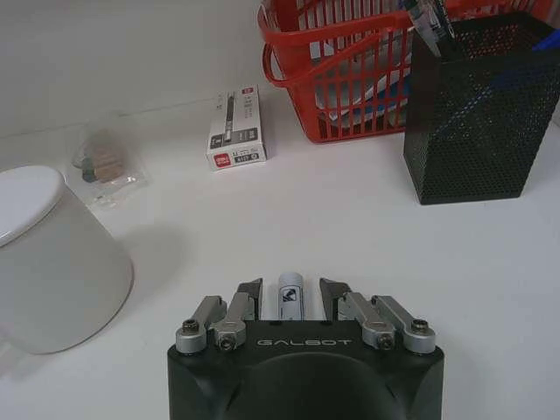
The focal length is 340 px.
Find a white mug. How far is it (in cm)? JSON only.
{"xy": [51, 253], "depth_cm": 19.5}
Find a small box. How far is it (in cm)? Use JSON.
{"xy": [237, 130], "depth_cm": 36.0}
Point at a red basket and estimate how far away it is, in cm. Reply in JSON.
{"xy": [346, 82], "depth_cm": 29.7}
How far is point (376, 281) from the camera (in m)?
0.22
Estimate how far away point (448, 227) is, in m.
0.24
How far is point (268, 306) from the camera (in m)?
0.23
